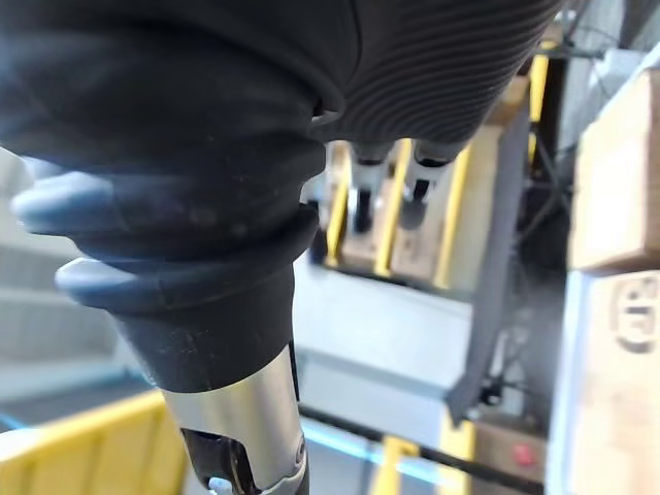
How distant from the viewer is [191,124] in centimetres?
4.8

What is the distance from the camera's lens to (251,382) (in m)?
0.08

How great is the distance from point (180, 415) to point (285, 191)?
6.6 cm

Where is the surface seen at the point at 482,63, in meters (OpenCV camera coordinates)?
(0.032, -0.039, 0.062)

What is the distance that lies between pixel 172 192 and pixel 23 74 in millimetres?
23

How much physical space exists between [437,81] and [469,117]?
0.063ft

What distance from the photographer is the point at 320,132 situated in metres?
0.09

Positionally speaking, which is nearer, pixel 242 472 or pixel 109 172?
pixel 109 172

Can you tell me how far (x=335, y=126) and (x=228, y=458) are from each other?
3.76 inches

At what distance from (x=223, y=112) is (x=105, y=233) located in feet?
0.10

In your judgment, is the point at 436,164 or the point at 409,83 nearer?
the point at 409,83

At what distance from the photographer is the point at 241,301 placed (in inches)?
2.72

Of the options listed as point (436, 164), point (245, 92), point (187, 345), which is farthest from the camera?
point (436, 164)

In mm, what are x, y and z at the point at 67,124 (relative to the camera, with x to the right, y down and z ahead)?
(-37, -20, 45)

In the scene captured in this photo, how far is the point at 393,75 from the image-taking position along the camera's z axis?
0.06 m

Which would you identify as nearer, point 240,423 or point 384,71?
point 384,71

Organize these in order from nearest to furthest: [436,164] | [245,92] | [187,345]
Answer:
[245,92]
[187,345]
[436,164]

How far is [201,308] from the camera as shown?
6.6cm

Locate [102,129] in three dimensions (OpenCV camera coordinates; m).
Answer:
(-0.032, -0.019, 0.045)

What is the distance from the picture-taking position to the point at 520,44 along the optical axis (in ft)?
0.20

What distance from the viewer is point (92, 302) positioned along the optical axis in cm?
6.2

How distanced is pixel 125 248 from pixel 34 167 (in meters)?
0.02

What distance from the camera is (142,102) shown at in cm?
4.4
